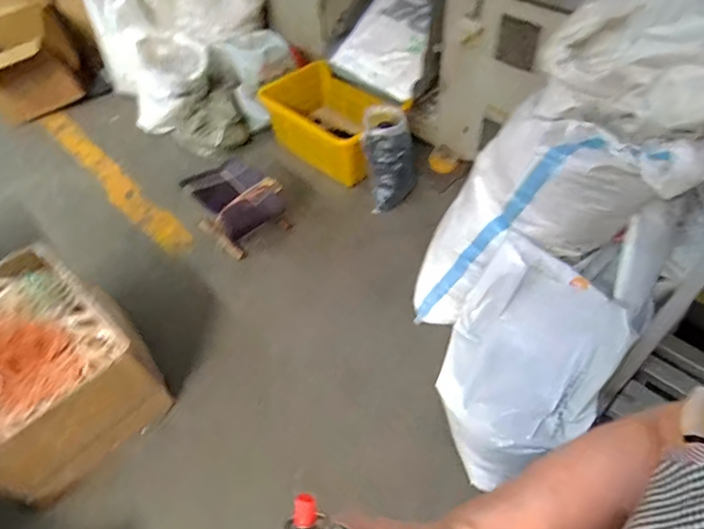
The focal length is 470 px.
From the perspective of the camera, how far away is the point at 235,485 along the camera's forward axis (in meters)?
1.29

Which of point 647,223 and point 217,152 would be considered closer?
point 647,223

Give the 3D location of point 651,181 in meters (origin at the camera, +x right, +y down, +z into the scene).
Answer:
(0.645, -0.178, 1.009)

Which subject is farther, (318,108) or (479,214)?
(318,108)

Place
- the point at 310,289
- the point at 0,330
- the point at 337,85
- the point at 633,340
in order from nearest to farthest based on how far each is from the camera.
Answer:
the point at 633,340 < the point at 0,330 < the point at 310,289 < the point at 337,85

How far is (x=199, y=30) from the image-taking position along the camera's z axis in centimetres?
226.5

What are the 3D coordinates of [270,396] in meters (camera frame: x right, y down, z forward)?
(-0.243, 0.391, 1.392)

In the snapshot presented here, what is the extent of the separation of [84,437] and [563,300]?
1.29 m

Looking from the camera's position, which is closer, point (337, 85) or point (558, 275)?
point (558, 275)

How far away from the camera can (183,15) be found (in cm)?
226.7

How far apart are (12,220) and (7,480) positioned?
1.18m

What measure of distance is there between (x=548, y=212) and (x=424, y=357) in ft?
1.96

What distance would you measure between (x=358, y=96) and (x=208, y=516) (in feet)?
5.43

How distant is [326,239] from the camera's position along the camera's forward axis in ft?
5.80

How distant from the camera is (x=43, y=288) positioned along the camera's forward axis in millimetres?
1363

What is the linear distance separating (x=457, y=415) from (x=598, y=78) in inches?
34.47

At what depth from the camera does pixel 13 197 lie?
1933 mm

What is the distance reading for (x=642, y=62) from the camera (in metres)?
1.02

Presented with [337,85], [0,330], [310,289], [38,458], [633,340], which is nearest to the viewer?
[633,340]

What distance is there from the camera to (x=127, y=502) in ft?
4.04

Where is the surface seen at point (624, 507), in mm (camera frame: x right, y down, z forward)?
(203, 181, 350)

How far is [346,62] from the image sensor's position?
2244 millimetres

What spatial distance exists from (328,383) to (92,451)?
66.7 cm
